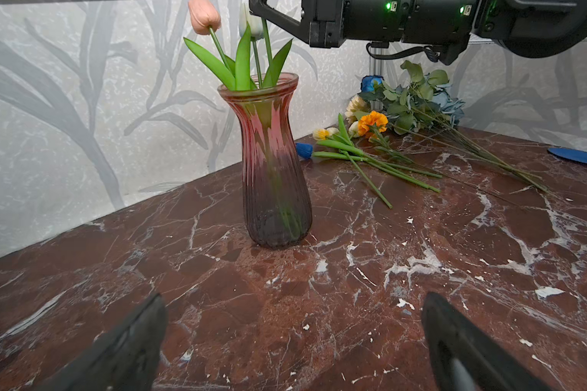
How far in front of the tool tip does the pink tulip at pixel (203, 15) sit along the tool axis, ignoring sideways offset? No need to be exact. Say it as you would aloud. Twenty-eight centimetres
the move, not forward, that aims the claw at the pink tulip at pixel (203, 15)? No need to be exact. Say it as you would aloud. Left ten centimetres; up nine centimetres
